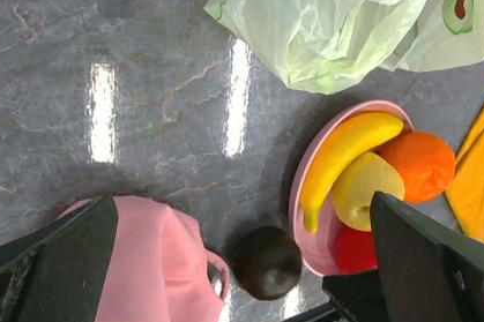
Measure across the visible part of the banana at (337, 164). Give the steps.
Actual span ≈ 13.0 cm
Endpoints: (301, 208), (381, 113)
Span in the image = √((381 − 301)² + (208 − 113)²) = 124 px
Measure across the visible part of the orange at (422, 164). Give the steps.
Actual span ≈ 7.3 cm
Endpoints: (406, 134), (438, 193)
Span in the image = √((438 − 406)² + (193 − 134)²) = 67 px
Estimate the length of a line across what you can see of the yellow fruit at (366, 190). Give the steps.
Actual span ≈ 7.1 cm
Endpoints: (339, 218), (391, 166)
Span in the image = √((391 − 339)² + (218 − 166)²) = 74 px
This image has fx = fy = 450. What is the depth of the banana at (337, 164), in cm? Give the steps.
Depth = focal length × actual span ÷ span in the image = 450 × 13.0 ÷ 124 = 47.2 cm
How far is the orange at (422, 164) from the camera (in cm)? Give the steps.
Depth = focal length × actual span ÷ span in the image = 450 × 7.3 ÷ 67 = 49.0 cm
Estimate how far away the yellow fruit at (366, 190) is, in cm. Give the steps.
Depth = focal length × actual span ÷ span in the image = 450 × 7.1 ÷ 74 = 43.2 cm
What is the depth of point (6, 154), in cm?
28.6
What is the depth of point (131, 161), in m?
0.341
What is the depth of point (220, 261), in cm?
40.6
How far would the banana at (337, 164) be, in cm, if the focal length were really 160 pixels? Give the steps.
Depth = focal length × actual span ÷ span in the image = 160 × 13.0 ÷ 124 = 16.8 cm
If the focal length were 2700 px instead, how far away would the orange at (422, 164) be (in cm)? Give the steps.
Depth = focal length × actual span ÷ span in the image = 2700 × 7.3 ÷ 67 = 294.2 cm
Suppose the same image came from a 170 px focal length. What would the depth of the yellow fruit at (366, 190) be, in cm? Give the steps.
Depth = focal length × actual span ÷ span in the image = 170 × 7.1 ÷ 74 = 16.3 cm
